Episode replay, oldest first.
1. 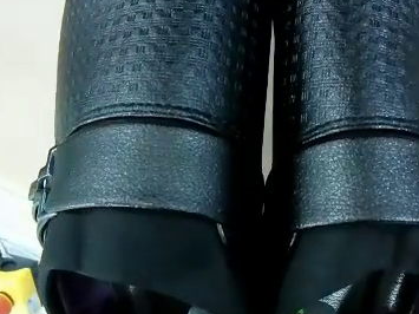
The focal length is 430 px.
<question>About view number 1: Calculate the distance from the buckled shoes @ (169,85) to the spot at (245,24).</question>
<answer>1.2 inches</answer>
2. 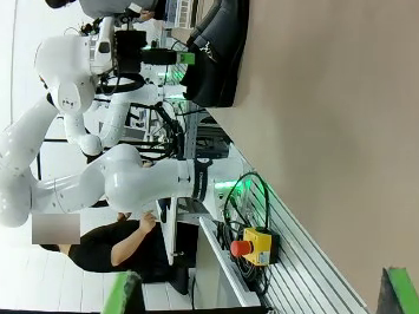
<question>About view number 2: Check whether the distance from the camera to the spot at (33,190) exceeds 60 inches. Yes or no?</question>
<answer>no</answer>
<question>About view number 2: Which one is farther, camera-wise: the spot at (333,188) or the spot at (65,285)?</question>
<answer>the spot at (65,285)</answer>
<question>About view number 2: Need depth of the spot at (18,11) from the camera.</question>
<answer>158.6 inches</answer>
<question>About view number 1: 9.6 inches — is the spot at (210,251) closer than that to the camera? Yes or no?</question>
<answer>yes</answer>
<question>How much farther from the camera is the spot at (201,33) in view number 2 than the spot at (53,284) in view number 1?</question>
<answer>30.2 inches</answer>
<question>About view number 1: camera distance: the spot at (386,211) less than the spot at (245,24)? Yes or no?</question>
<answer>yes</answer>
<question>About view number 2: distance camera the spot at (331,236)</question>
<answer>18.7 inches</answer>
